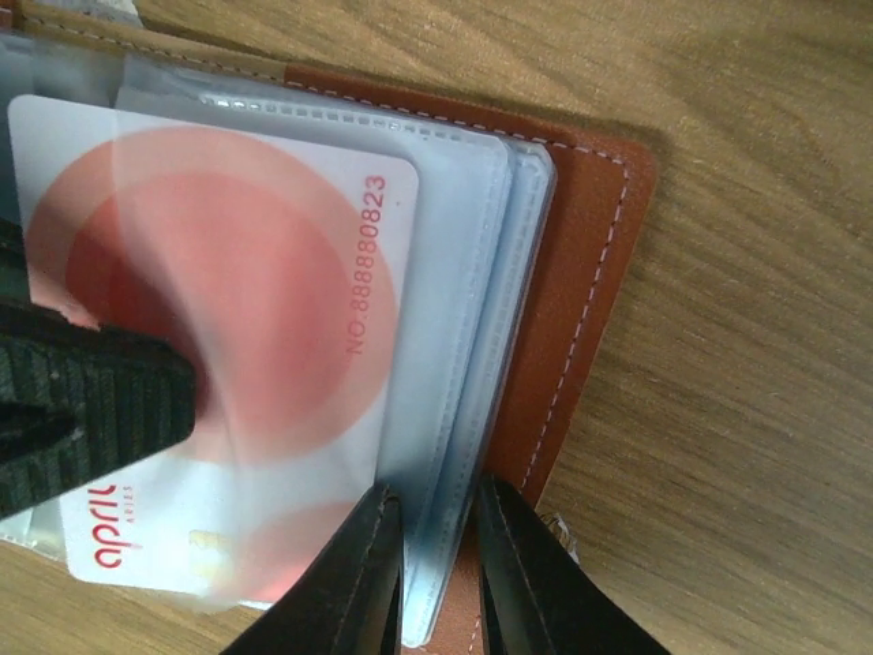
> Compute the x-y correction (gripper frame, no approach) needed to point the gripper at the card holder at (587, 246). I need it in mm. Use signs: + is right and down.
[22, -47]
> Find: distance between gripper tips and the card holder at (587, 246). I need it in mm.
53
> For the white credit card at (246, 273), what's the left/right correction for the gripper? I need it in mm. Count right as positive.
-30
